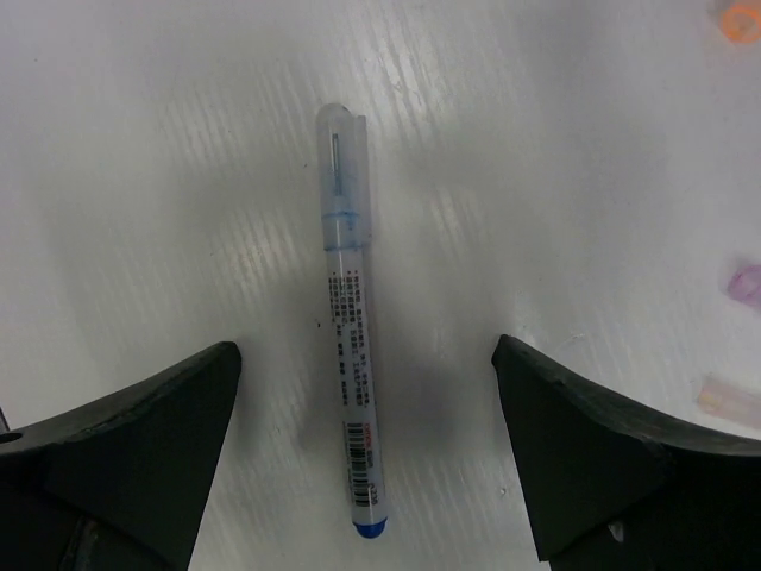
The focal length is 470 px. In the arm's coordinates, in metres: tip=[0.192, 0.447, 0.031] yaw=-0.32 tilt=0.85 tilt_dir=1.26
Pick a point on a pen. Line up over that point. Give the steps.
Pen: at (341, 131)
Going straight down, the gripper lands at: (366, 349)
Offset right in the picture ≈ -0.006 m
Offset up in the picture ≈ 0.068 m
Picture right, in the arm's axes = (cos(yaw), sin(yaw)) = (cos(-0.32), sin(-0.32)) = (0.949, -0.315)
Picture up, in the arm's axes = (-sin(yaw), cos(yaw)) = (0.315, 0.949)
Move = offset right × picture right + offset up × picture up = -0.006 × (0.949, -0.315) + 0.068 × (0.315, 0.949) = (0.016, 0.066) m
Target = tip + move = (0.192, 0.447) + (0.016, 0.066) = (0.208, 0.513) m
Distance to move = √(0.016² + 0.066²) = 0.068 m
Lined up before the move (within 0.02 m)? 0.068 ≥ 0.02, so no
